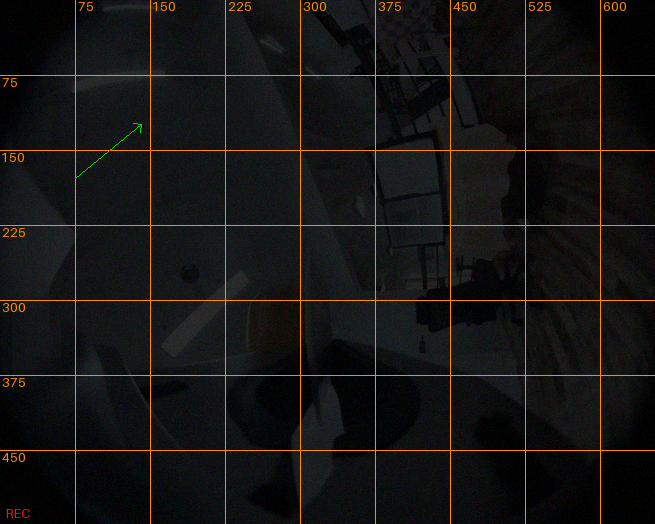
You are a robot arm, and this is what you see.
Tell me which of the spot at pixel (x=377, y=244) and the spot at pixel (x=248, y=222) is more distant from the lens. spot at pixel (x=377, y=244)
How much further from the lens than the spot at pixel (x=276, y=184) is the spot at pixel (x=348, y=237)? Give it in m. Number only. 3.52
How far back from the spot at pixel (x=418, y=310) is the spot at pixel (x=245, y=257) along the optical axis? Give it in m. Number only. 1.07
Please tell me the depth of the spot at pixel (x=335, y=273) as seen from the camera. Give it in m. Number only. 2.82
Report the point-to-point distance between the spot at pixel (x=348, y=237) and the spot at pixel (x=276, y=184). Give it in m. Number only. 3.88
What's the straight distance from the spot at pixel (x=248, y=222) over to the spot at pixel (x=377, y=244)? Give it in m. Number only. 5.30
